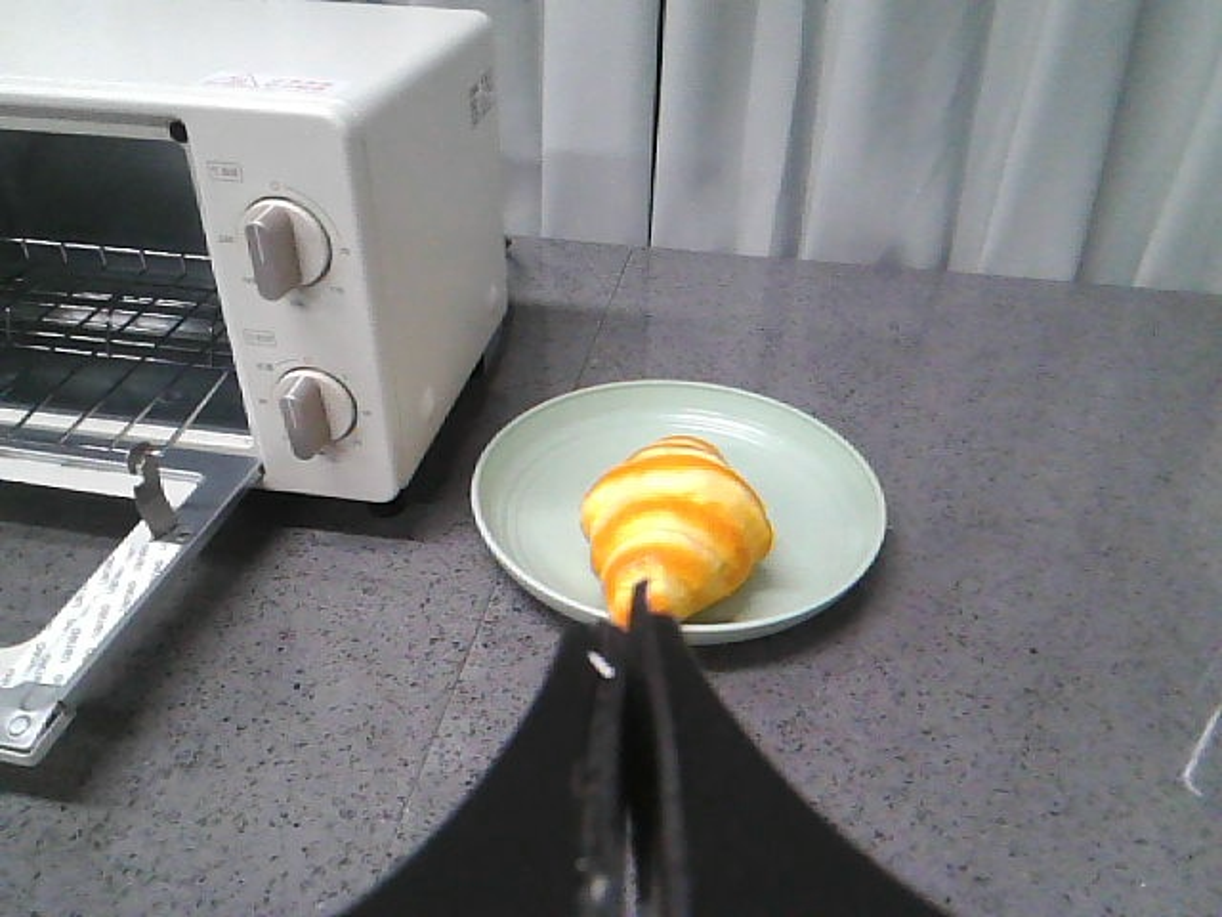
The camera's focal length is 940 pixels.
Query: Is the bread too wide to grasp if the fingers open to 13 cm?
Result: No.
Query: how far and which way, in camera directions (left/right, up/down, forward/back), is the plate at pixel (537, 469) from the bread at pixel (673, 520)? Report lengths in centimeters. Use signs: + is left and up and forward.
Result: [6.2, 1.7, 10.8]
